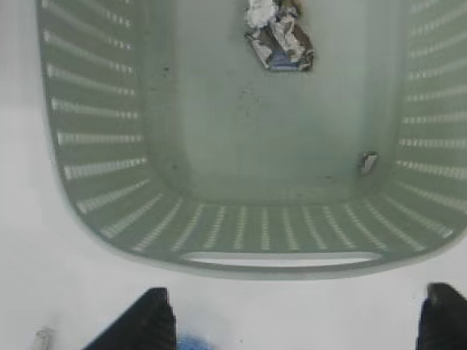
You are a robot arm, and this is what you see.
For the tool tip to get to the crumpled paper wad near <277, 28>, move it 0.004 m to the left, 0.032 m up and 0.163 m forward.
With respect to the gripper tips, the lateral displacement of the tiny scrap near <369, 164> is 0.040 m to the right.
Along where the gripper points, the separation between its tips and the tiny scrap near <369, 164> is 0.156 m.
